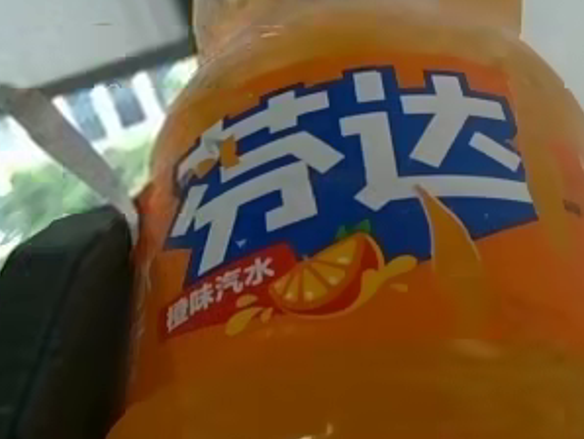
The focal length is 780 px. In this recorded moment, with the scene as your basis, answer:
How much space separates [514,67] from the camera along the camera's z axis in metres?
0.086

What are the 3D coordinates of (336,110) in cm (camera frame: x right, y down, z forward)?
(0.4, -1.1, 7.8)

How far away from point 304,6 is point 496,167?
38 millimetres

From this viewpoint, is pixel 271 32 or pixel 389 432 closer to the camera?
pixel 389 432

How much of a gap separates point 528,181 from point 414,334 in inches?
0.80

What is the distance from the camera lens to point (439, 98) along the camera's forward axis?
0.079 m

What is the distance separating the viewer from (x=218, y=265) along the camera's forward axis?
0.073 metres

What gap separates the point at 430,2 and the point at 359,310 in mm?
50

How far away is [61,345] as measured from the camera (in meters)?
0.071

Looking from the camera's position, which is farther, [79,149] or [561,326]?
[79,149]

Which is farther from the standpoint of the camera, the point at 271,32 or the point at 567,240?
the point at 271,32

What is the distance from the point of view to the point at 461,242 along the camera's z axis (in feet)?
0.226

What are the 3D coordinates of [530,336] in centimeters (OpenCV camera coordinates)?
(2.0, 1.0, 6.5)

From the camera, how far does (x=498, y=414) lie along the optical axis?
6.1cm

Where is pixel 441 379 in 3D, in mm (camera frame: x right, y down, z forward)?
(12, 13, 62)

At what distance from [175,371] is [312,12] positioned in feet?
0.161

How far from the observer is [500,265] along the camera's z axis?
68 millimetres

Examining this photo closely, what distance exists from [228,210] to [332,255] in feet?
0.040

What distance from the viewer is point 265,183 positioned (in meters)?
0.075

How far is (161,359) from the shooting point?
0.071 metres
